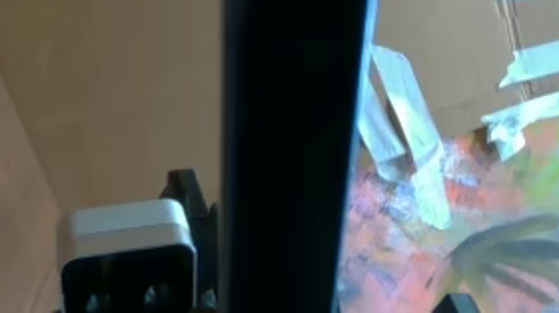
- Estimate the camera's range to the surface at (172, 94). [inches] A rough figure will do.
- Roughly 37 inches.
- Find the depth of the surface at (390, 184). [inches] A rough figure will do.
- That's 41 inches.
- The surface at (32, 246): less than 50 inches from camera?
- yes
- The surface at (52, 136) and the surface at (542, 284): how much farther off is the second one? [inches] A rough figure will do.
- The surface at (542, 284) sits 8 inches further back.
